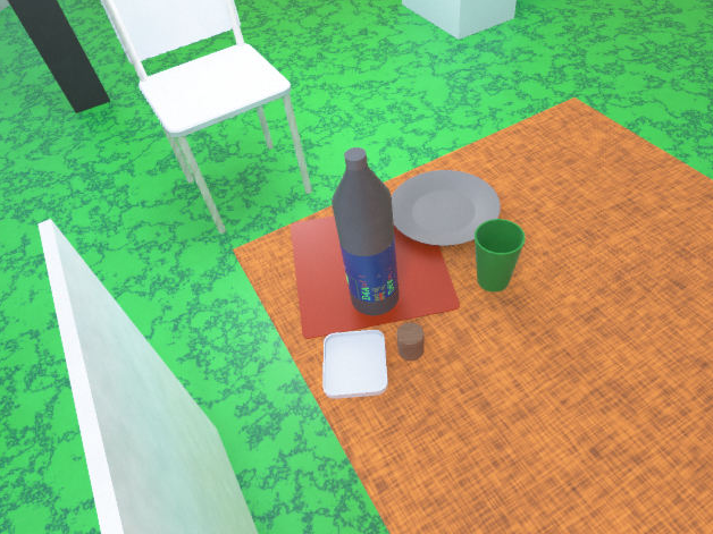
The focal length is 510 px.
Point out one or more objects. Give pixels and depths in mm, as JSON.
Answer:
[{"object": "cylinder", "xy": [410, 341], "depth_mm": 800}, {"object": "cup", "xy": [497, 264], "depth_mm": 840}, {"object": "plate", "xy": [443, 206], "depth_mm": 1059}, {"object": "tray", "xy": [354, 364], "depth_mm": 839}]

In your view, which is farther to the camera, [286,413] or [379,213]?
[286,413]

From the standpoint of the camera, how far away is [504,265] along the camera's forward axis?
842 millimetres

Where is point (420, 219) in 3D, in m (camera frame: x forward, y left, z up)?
(1.042, -0.131, 0.096)

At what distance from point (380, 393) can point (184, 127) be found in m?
1.227

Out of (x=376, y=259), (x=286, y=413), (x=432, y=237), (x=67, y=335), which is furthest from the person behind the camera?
(x=286, y=413)

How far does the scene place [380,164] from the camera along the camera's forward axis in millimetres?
2173

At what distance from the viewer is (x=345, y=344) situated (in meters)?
0.868

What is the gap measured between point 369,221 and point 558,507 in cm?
46.5

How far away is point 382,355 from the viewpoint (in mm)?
845

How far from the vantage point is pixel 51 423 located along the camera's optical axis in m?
1.535

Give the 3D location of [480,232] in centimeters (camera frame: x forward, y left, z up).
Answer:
(87.3, -21.3, 5.8)

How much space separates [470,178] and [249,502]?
3.214 feet

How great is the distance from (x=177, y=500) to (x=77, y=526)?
0.819m

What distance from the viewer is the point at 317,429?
1.423 metres

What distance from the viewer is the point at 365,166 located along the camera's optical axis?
2.304 ft

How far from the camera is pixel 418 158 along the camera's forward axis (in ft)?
7.138

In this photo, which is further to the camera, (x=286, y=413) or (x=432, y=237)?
(x=286, y=413)
